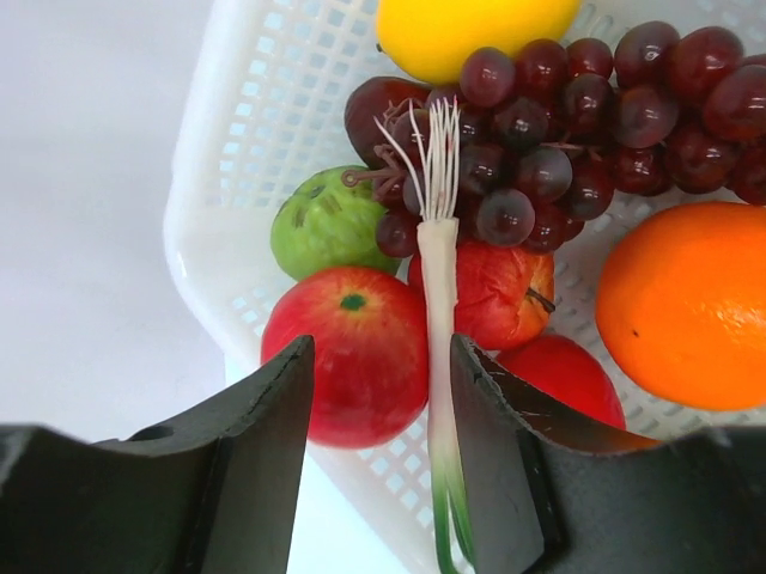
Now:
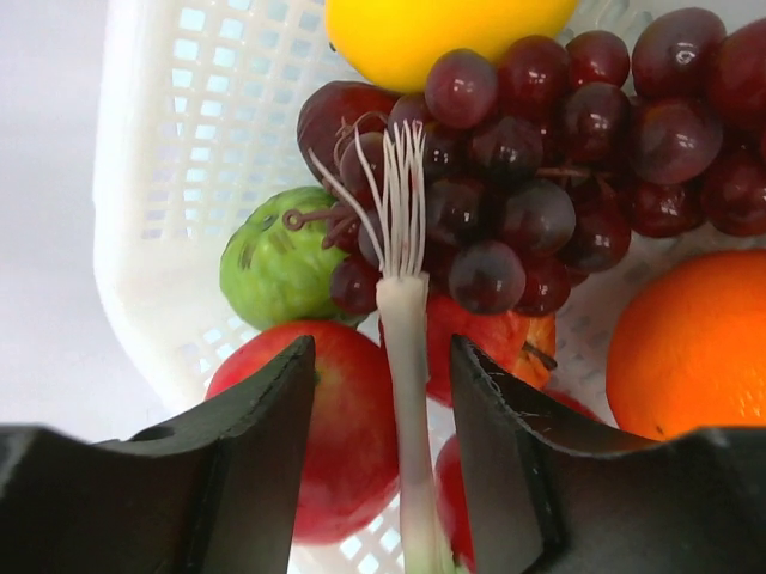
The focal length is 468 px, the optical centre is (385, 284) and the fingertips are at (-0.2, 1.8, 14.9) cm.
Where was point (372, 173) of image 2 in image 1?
[420, 137]
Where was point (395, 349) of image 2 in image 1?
[430, 277]
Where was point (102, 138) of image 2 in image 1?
[188, 115]
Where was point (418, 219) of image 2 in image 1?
[452, 173]
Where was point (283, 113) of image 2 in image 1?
[330, 102]
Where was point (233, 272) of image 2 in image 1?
[287, 230]
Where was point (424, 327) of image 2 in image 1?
[454, 260]
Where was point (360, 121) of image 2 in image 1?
[402, 105]
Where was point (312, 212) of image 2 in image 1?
[364, 173]
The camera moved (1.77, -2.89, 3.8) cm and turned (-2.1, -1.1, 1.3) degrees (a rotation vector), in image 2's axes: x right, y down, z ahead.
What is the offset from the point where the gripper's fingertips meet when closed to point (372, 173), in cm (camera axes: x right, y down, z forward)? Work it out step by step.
In image 1: (420, 137)
Lens distortion: small
Corrected for the turn = (420, 137) rotated by (2.1, 1.1, -1.3) degrees = (426, 117)
Shift in y = 117 - 173 = -56 px
Pixels from centre = 117 - 284 = -167 px
Depth = (focal length × move down - pixels from centre × move ahead) / shift = (468 × (-2.89) - (-167) × 3.8) / (-56) = (-1352.52 - (-634.6)) / (-56) = -717.92 / (-56) = 12.8 cm
Right of the camera = (x - centre x) × depth / focal length = (372 - 385) × 12.8 / 468 = -0.4 cm
Down from the camera = (y - centre y) × depth / focal length = (173 - 284) × 12.8 / 468 = -3.0 cm
From the fingertips = (right, down, depth) - fingertips = (-0.4, -3.0, 12.8) - (-0.2, 1.8, 14.9) = (-0.2, -4.8, -2.1) cm
Would the fingertips close on that exact spot? no
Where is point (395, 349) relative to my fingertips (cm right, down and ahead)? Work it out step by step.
In image 1: (430, 277)
Lens distortion: small
Corrected for the turn = (430, 277) rotated by (2.1, 1.1, -1.3) degrees = (439, 259)
Shift in y = 259 - 349 = -90 px
Pixels from centre = 259 - 284 = -25 px
Depth = (focal length × move down - pixels from centre × move ahead) / shift = (468 × (-2.89) - (-25) × 3.8) / (-90) = (-1352.52 - (-95)) / (-90) = -1257.52 / (-90) = 14.0 cm
Right of the camera = (x - centre x) × depth / focal length = (395 - 385) × 14.0 / 468 = 0.3 cm
Down from the camera = (y - centre y) × depth / focal length = (349 - 284) × 14.0 / 468 = 1.9 cm
From the fingertips = (right, down, depth) - fingertips = (0.3, 1.9, 14.0) - (-0.2, 1.8, 14.9) = (0.5, 0.1, -0.9) cm
Would the fingertips close on that exact spot? yes
